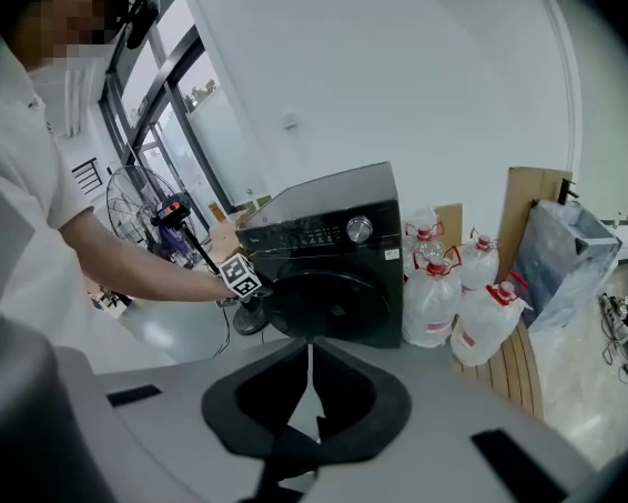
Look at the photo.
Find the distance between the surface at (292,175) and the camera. 116.5 cm.
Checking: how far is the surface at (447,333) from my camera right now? 66.3 cm.
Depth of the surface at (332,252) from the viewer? 49.5 cm.
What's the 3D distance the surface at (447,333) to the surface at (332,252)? 75.6 cm.
